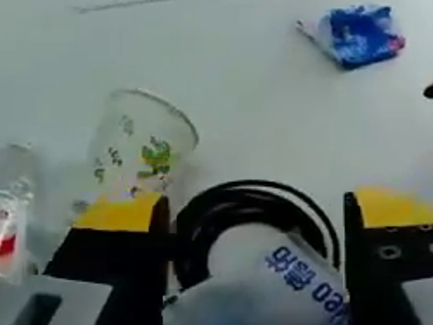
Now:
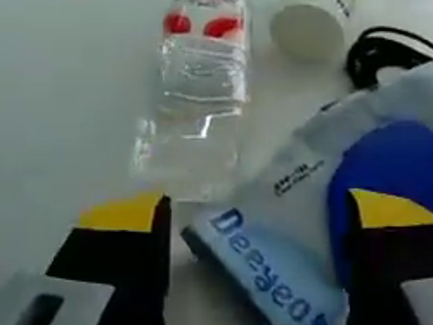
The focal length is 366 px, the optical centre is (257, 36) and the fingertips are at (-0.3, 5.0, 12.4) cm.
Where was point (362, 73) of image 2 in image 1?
[198, 244]
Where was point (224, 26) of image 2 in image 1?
out of view
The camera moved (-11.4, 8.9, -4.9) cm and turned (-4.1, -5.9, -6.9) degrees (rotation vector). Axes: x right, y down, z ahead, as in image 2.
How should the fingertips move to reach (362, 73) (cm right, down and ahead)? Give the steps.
Match in image 1: (198, 244)
Lens distortion: too large to triangulate
Estimated depth ≈ 25.9 cm
Right of the camera ≈ 7.7 cm
Down from the camera ≈ 2.7 cm
Offset = (right, down, depth) − fingertips = (7.7, 2.7, 25.9) − (-0.3, 5.0, 12.4) = (8.0, -2.3, 13.5) cm
Between the fingers? no
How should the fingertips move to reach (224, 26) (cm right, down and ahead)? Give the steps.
Match in image 1: out of view, so can't triangulate
Estimated depth ≈ 19.1 cm
Right of the camera = (x − centre x) × depth ÷ focal length = (224 − 257) × 19.1 ÷ 366 = -1.7 cm
Down from the camera = (y − centre y) × depth ÷ focal length = (26 − 36) × 19.1 ÷ 366 = -0.5 cm
Offset = (right, down, depth) − fingertips = (-1.7, -0.5, 19.1) − (-0.3, 5.0, 12.4) = (-1.4, -5.5, 6.7) cm
Between the fingers? no
